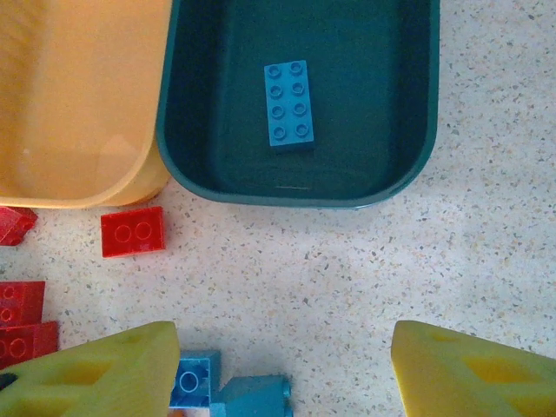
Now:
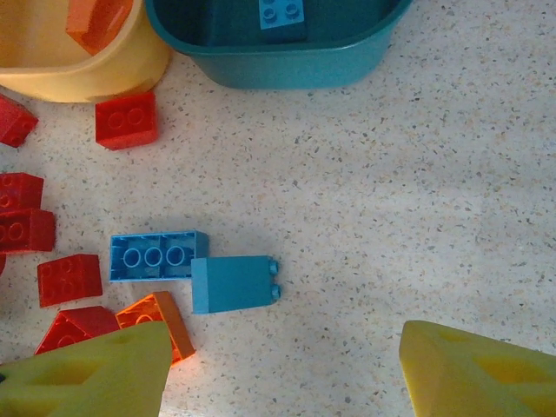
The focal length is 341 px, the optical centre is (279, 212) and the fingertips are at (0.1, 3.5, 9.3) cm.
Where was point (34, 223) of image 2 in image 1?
[37, 339]
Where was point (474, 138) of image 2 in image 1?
[479, 262]
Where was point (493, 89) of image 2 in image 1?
[496, 214]
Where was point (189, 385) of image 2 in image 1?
out of view
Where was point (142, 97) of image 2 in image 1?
[149, 211]
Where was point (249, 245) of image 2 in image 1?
[261, 362]
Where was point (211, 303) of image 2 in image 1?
out of view
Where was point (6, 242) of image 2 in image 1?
[7, 359]
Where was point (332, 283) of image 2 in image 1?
[343, 404]
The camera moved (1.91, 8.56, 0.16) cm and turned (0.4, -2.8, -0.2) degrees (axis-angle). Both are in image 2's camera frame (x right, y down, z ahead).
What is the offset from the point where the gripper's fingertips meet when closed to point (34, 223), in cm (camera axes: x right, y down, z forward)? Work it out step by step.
Same point in image 1: (37, 339)
Lens distortion: small
With the camera's turn undone = (37, 339) rotated by (-0.4, 2.8, 0.2) degrees = (60, 337)
Parallax in y = 337 - 223 = 114 px
Pixels from centre = 337 - 212 = 125 px
Depth = (focal length * move down - pixels from centre * move ahead) / parallax = (341 * 8.56 - 125 * 0.16) / 114 = (2918.96 - 20) / 114 = 2898.96 / 114 = 25.4 cm
Right of the camera ≈ -18.5 cm
Down from the camera ≈ 0.9 cm
Offset = (right, down, depth) - fingertips = (-18.5, 0.9, 25.4) - (0.1, 3.5, 9.3) = (-18.6, -2.6, 16.1) cm
Would the fingertips close on that exact spot? no
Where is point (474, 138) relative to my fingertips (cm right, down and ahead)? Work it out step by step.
Same point in image 1: (479, 262)
Lens distortion: small
With the camera's turn undone = (479, 262) rotated by (-0.4, 2.8, 0.2) degrees = (502, 267)
Parallax in y = 267 - 138 = 129 px
Pixels from centre = 267 - 212 = 55 px
Depth = (focal length * move down - pixels from centre * move ahead) / parallax = (341 * 8.56 - 55 * 0.16) / 129 = (2918.96 - 8.8) / 129 = 2910.16 / 129 = 22.6 cm
Right of the camera ≈ 13.1 cm
Down from the camera ≈ -4.9 cm
Offset = (right, down, depth) - fingertips = (13.1, -4.9, 22.6) - (0.1, 3.5, 9.3) = (13.0, -8.4, 13.3) cm
Would the fingertips close on that exact spot? no
